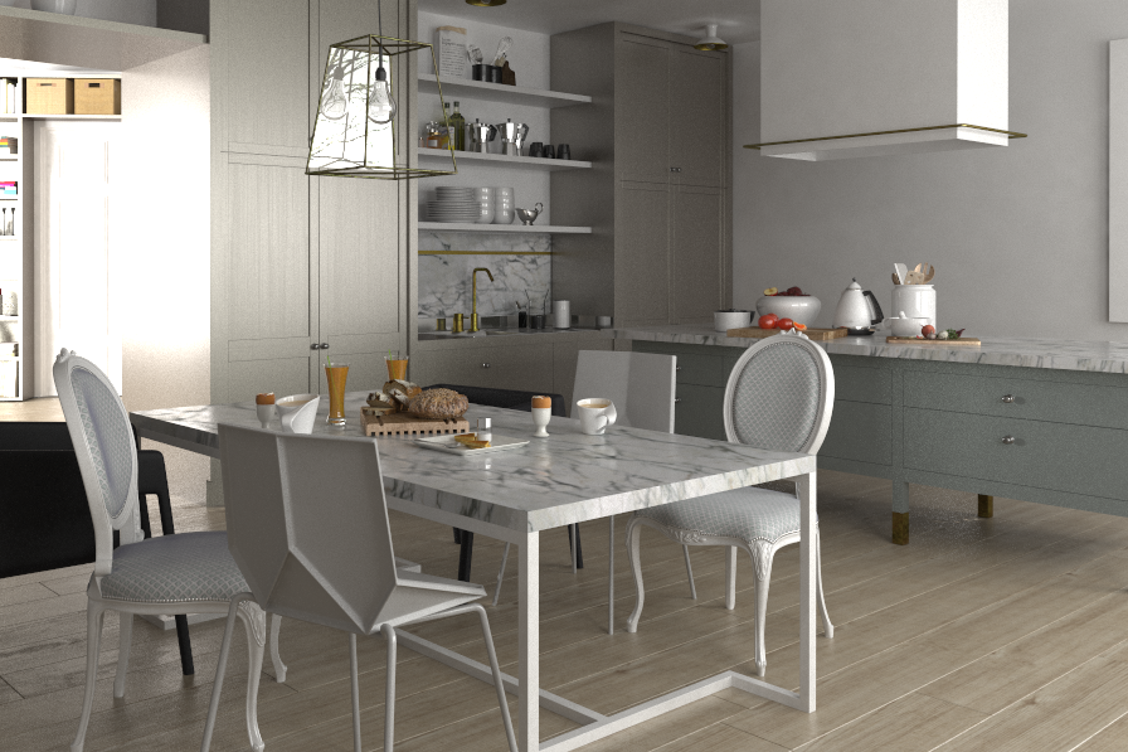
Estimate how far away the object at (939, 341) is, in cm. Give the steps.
Edge pixels: (886, 341), (981, 343)
Physical size ≈ 35.7 cm
Apparent size = √((981 − 886)² + (343 − 341)²) = 95 px
Focal length ≈ 1120 px
Depth = focal length × physical size ÷ apparent size = 1120 × 35.7 ÷ 95 = 420.9 cm
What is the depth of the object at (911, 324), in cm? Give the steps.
Edge pixels: (887, 321), (932, 323)
Physical size ≈ 17.5 cm
Apparent size = √((932 − 887)² + (323 − 321)²) = 45 px
Depth = focal length × physical size ÷ apparent size = 1120 × 17.5 ÷ 45 = 435.6 cm
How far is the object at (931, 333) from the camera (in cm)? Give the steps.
Edge pixels: (894, 339), (967, 339)
Physical size ≈ 27.4 cm
Apparent size = 967 − 894 = 73 px
Depth = focal length × physical size ÷ apparent size = 1120 × 27.4 ÷ 73 = 420.4 cm
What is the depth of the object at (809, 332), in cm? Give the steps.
Edge pixels: (726, 332), (847, 334)
Physical size ≈ 48.8 cm
Apparent size = √((847 − 726)² + (334 − 332)²) = 121 px
Depth = focal length × physical size ÷ apparent size = 1120 × 48.8 ÷ 121 = 451.7 cm
